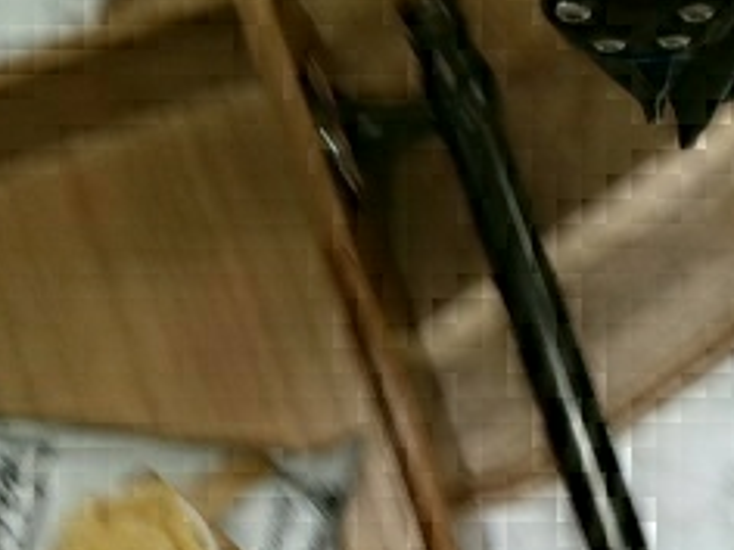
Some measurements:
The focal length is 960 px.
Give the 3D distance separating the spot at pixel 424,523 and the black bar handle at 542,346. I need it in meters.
0.074
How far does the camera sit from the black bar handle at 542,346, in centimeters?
33.6
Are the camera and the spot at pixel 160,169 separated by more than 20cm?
yes
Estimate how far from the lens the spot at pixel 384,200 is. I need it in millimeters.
423
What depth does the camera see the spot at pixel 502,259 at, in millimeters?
343
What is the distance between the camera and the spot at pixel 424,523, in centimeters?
32.1
